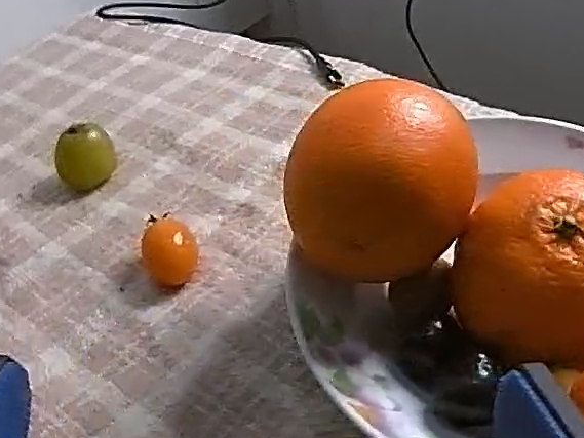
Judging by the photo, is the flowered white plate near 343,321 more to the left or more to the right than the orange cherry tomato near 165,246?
Right

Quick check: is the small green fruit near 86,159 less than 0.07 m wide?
Yes

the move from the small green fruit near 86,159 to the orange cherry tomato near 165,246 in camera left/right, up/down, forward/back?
0.048 m right, 0.039 m down, 0.051 m back

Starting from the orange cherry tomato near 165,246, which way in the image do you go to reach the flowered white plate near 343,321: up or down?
Down

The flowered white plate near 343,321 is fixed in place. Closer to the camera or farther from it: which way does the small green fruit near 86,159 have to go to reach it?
Closer

